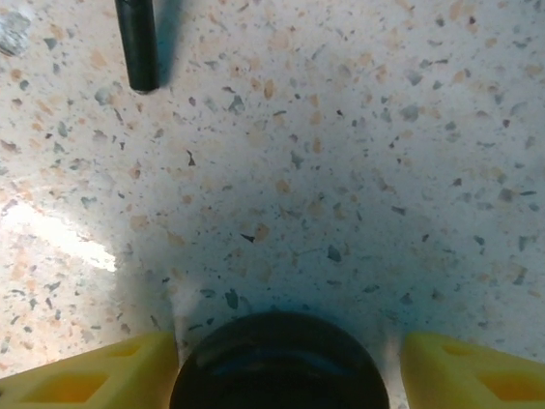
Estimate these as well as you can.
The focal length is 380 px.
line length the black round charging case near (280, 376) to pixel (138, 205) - 48 mm.
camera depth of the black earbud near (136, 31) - 69 mm.
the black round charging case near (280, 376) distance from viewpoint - 75 mm.
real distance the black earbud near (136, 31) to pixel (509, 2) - 72 mm.
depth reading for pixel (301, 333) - 80 mm.
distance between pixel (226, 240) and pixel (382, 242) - 36 mm.
